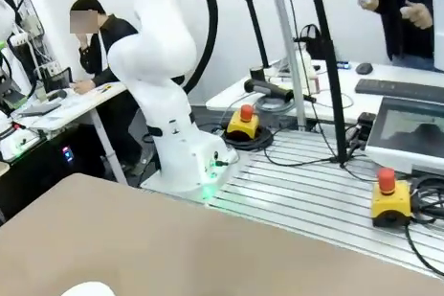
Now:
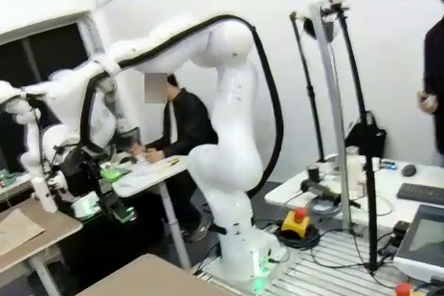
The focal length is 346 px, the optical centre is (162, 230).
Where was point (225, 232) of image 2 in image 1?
[160, 133]
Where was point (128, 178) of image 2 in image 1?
[58, 111]
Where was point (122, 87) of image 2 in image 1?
[49, 29]
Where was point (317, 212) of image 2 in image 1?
[266, 110]
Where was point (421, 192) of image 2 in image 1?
[382, 86]
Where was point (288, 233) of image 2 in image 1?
[236, 134]
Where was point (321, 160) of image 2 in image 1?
[266, 66]
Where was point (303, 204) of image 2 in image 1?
[250, 103]
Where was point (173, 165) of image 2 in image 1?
[105, 91]
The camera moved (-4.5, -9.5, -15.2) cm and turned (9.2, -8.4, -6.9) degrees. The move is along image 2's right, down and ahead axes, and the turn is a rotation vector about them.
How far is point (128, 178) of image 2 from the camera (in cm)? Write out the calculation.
Same point in image 1: (58, 111)
Lens distortion: too large to triangulate
Depth ≈ 222.1 cm
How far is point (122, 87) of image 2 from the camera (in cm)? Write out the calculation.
Same point in image 1: (49, 29)
Lens distortion: too large to triangulate
Depth ≈ 470.0 cm
